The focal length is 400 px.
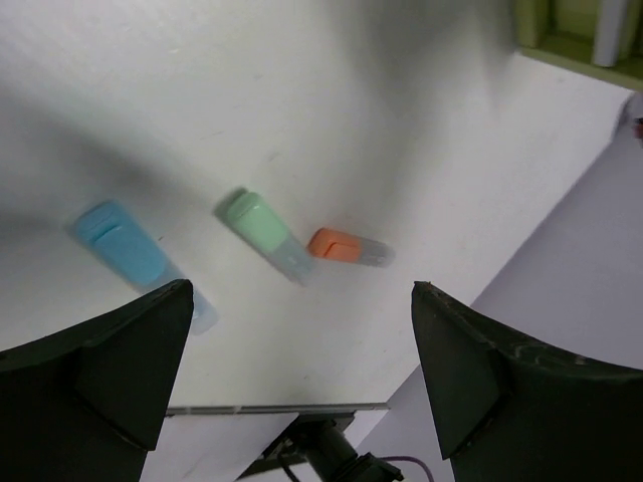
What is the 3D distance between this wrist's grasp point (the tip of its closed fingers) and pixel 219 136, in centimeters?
10.0

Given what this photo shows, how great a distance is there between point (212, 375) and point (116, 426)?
0.801 feet

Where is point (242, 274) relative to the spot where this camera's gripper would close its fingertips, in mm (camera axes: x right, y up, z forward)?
(-45, -4, 128)

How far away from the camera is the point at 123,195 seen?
0.616 feet

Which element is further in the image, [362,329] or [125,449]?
[362,329]

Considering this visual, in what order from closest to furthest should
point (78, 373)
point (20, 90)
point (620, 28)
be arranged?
point (78, 373)
point (20, 90)
point (620, 28)

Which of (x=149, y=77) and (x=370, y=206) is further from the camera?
(x=370, y=206)

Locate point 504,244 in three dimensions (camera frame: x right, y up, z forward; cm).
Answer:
(32.3, 0.1, 66.5)

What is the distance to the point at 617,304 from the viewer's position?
27.51 inches

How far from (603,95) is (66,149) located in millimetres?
666

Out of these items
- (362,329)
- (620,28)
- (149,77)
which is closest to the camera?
(149,77)

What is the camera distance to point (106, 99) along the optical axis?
6.29 inches

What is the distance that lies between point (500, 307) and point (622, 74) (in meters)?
0.577

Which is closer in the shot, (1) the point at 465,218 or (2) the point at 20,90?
(2) the point at 20,90

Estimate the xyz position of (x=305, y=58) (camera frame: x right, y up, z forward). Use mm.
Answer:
(-4, 99, 208)

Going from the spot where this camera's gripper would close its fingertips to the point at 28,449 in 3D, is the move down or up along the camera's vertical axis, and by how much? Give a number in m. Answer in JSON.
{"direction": "down", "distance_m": 0.019}

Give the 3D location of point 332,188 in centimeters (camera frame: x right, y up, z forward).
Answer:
(1.3, 4.1, 28.5)

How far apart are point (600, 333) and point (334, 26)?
75.2 cm

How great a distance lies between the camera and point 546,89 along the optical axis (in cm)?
41.7

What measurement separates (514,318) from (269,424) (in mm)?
541

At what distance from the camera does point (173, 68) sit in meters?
0.169

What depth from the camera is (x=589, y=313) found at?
71.3cm

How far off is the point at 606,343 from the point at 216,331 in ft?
2.352

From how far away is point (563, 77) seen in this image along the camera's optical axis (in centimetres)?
42.8

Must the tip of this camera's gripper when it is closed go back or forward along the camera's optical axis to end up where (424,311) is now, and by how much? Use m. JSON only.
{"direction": "back", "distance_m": 0.020}

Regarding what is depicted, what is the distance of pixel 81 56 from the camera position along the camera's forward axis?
14.6 centimetres

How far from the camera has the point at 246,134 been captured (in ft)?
0.696
